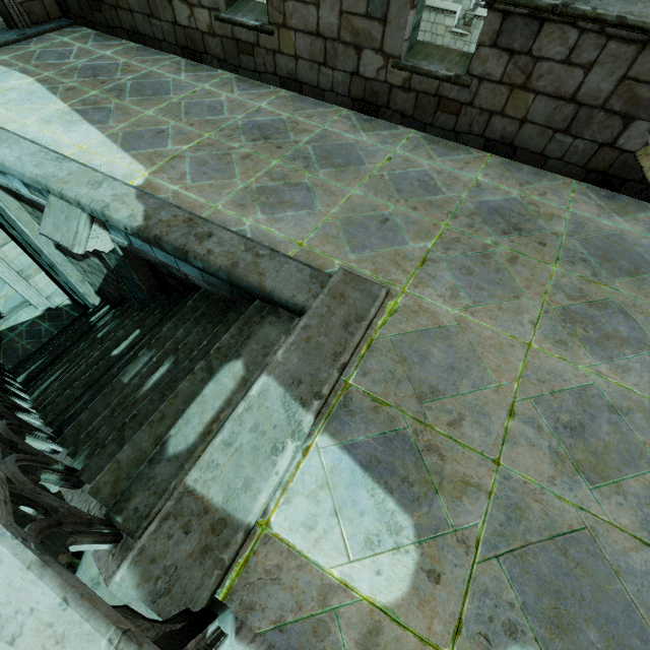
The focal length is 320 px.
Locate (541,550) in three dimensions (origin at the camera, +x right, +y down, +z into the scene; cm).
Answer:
(144, 150, 216)

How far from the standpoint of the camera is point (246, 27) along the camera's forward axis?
207 inches

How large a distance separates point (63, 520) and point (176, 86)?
21.4 ft

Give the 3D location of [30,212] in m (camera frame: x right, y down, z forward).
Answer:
(-5.60, -2.14, 6.19)

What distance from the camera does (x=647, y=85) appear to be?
3.63 metres

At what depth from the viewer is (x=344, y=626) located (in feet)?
6.29

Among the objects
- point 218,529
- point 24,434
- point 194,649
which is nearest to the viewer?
point 194,649

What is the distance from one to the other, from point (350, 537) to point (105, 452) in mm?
2264

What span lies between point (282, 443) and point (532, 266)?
3271 millimetres

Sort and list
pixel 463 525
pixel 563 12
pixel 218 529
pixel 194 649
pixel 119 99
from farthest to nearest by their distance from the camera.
pixel 119 99, pixel 563 12, pixel 463 525, pixel 218 529, pixel 194 649

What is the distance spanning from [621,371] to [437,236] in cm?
218

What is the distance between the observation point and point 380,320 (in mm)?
3121

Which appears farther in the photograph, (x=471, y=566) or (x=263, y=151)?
(x=263, y=151)

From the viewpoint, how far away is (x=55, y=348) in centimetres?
711

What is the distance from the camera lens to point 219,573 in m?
1.94

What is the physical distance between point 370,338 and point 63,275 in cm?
817

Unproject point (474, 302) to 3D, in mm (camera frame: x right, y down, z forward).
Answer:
(1521, -232, 3299)

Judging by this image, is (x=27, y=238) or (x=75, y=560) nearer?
(x=27, y=238)

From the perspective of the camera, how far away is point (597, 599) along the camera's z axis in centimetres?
204

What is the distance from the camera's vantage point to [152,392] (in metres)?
3.43

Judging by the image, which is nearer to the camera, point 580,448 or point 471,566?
point 471,566

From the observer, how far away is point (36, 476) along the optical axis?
2275 mm

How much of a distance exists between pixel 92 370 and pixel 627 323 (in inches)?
259
